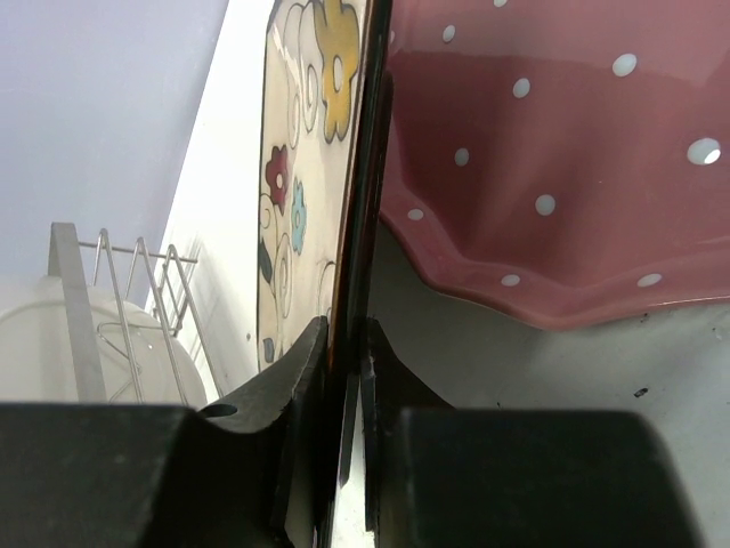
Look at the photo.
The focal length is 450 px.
What's the camera depth reading for the spot at (647, 322), in inches? Leave out the unit.
5.1
Not the pixel distance, the real one: how far is the spot at (262, 49) from the spot at (470, 159), in inches? Leave out the unit.
8.8
Find the depth of the spot at (245, 277). I need it in inches. Leave out the unit.
13.4
Which one is closer up, the spot at (470, 159) or the spot at (262, 49)?
spot at (470, 159)
Say the depth of the spot at (441, 139). I need it in inches. Leave out the unit.
7.0
